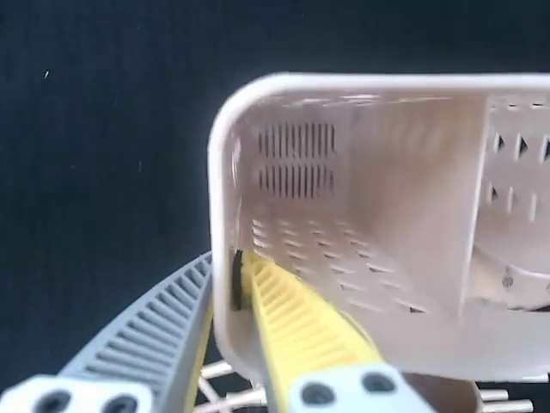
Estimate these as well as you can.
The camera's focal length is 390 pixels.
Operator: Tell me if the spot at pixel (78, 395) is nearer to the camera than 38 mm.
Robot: no
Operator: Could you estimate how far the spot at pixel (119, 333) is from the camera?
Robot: Roughly 9.0 cm.
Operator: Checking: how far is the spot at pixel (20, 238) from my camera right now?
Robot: 26.3 cm from the camera.
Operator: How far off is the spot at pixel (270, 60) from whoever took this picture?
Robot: Close to 27.6 cm.
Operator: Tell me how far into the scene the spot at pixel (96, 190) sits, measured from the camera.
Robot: It's roughly 26.7 cm from the lens.
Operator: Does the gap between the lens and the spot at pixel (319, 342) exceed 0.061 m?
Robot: yes
